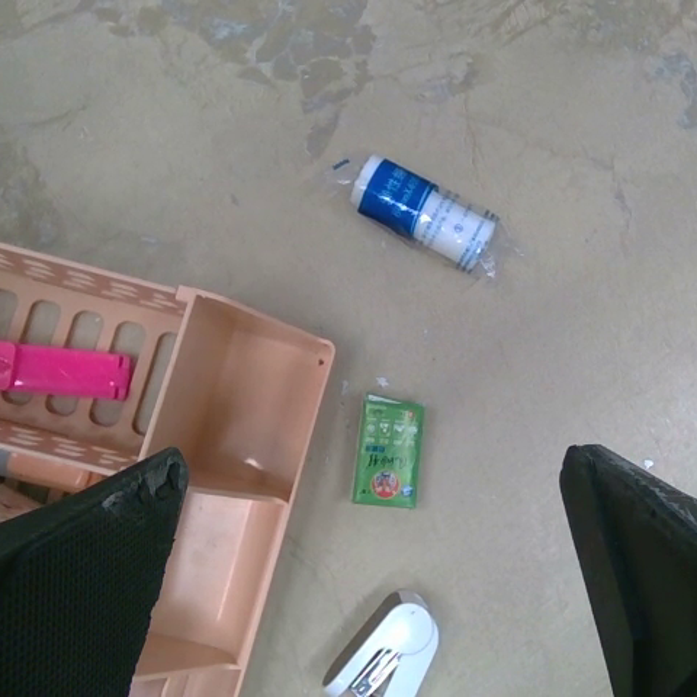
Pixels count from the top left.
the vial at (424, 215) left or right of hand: right
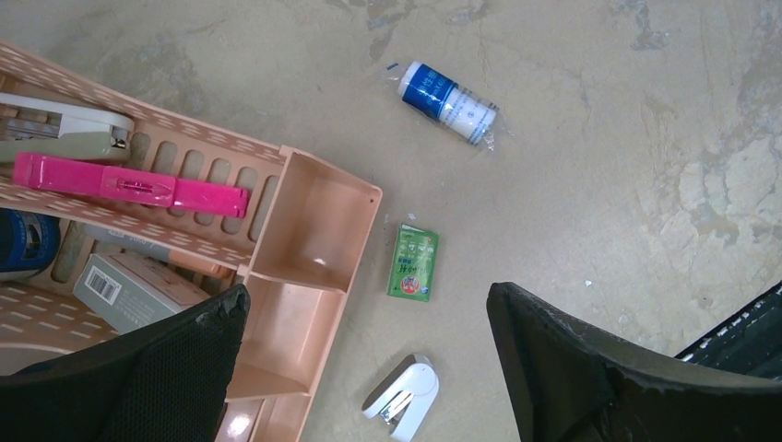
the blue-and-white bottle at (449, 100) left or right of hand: right
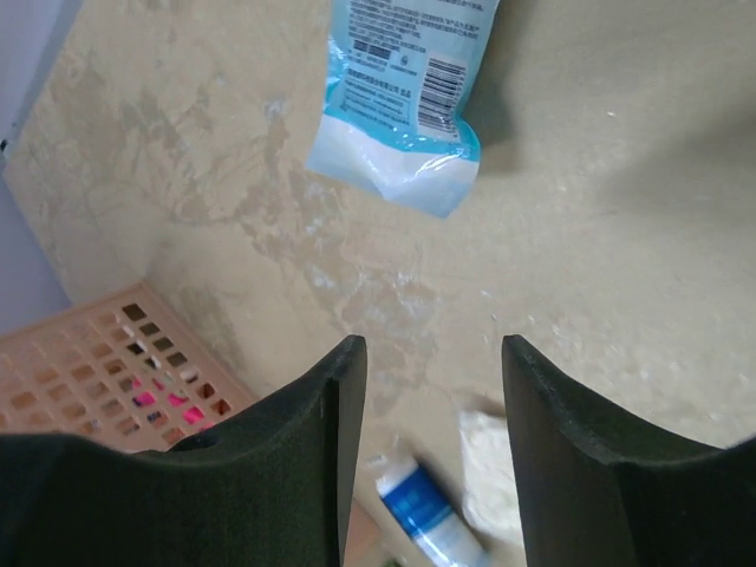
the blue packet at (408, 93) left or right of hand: left
